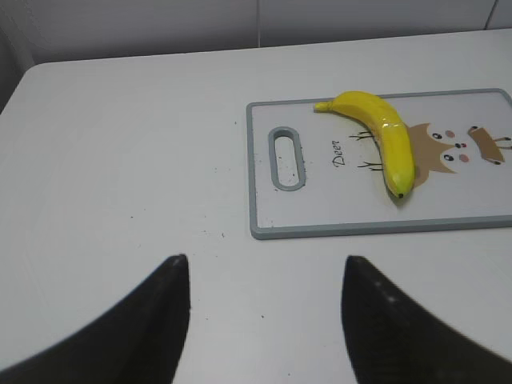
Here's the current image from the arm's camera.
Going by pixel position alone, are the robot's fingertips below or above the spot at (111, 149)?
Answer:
below
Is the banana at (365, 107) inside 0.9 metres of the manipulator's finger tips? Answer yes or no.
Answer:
yes
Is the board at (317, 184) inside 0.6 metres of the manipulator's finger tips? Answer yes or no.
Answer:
yes
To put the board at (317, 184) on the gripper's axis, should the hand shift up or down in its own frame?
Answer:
down
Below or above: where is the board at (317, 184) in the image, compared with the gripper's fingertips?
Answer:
above
